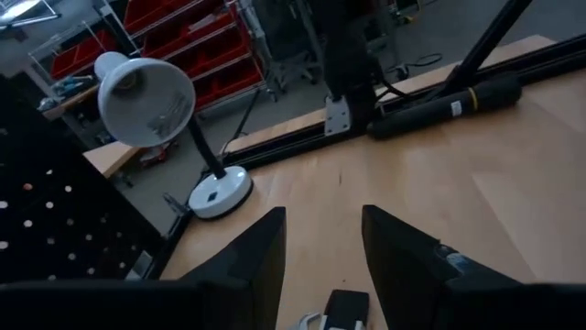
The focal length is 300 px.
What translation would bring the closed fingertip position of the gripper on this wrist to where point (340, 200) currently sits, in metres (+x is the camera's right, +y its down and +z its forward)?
(0.057, 0.029, 0.332)

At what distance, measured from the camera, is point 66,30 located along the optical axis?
3411 millimetres

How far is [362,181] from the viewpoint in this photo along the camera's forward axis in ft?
1.493

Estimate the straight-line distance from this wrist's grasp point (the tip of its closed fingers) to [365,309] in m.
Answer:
0.219

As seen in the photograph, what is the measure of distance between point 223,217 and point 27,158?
282mm

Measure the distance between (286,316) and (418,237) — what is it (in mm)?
291

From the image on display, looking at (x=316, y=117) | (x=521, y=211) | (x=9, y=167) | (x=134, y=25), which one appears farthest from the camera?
(x=134, y=25)

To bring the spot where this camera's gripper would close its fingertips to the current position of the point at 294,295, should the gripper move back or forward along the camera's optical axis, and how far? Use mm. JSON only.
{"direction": "forward", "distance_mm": 233}

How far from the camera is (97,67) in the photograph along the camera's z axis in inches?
17.63

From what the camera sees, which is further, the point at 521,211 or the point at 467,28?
the point at 467,28

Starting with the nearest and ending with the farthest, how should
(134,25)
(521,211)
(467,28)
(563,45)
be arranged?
(521,211) → (563,45) → (467,28) → (134,25)

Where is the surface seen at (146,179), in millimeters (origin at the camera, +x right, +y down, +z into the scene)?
(-1547, 120, 3062)

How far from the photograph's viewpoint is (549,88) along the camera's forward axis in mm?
445

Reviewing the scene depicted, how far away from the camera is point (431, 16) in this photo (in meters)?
3.526

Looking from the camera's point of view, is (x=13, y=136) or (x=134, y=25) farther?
(x=134, y=25)

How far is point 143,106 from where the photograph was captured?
453 mm

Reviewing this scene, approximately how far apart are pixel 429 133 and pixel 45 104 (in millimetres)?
3592

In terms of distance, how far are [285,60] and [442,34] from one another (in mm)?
1681

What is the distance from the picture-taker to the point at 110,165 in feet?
3.782

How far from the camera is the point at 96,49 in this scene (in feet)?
11.385

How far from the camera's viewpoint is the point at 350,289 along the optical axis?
0.320 meters

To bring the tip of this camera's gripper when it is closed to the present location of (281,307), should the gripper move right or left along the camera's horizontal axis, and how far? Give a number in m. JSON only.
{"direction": "left", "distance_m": 0.025}

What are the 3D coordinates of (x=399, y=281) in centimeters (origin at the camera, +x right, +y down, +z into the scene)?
(2.7, 2.9, 7.5)

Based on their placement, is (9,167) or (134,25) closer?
(9,167)

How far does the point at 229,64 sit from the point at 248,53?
24.8 cm

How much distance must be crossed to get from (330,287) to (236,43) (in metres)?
3.362

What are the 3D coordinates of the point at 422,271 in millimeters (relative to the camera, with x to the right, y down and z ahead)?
(28, 23, 64)
